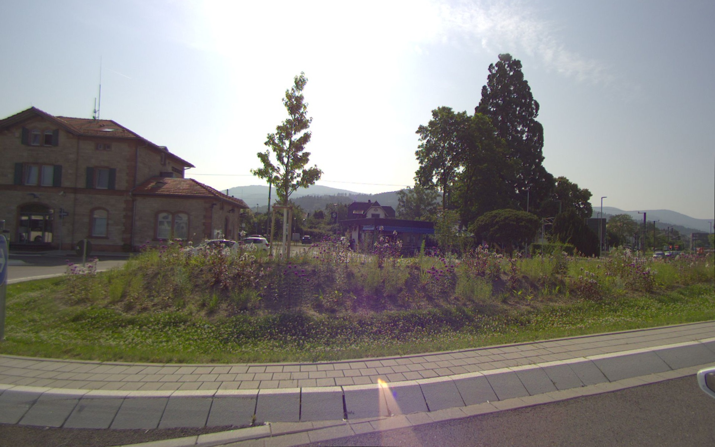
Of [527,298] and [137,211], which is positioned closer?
[527,298]

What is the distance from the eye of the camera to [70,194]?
92.9ft

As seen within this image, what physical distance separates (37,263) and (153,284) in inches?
604

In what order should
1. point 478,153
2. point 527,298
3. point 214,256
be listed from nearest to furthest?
point 527,298 → point 214,256 → point 478,153

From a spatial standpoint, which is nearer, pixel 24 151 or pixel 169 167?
pixel 24 151

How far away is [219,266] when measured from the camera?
23.5 ft

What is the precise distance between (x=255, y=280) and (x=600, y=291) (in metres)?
7.68

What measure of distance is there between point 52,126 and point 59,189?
4.73 metres

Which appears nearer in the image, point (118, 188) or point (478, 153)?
point (118, 188)

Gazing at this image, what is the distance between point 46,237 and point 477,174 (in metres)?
42.2

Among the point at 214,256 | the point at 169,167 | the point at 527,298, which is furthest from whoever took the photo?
the point at 169,167

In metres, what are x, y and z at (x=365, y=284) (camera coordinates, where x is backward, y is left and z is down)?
(-6.93, -0.09, 1.05)

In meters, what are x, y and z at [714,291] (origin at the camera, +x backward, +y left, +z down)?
(-9.68, -9.37, 1.66)

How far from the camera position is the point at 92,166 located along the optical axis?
28616 millimetres

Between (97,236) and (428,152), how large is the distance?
3452 cm

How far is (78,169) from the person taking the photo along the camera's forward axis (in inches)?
1125

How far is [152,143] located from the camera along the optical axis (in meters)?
31.2

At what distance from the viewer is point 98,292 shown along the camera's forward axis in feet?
22.5

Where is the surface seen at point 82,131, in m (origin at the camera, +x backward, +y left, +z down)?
(-27.86, 21.08, -6.90)

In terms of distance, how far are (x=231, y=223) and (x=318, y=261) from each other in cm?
3146

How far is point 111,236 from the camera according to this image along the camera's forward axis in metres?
28.6

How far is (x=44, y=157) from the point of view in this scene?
28.2 m

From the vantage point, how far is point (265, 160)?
12.1 meters
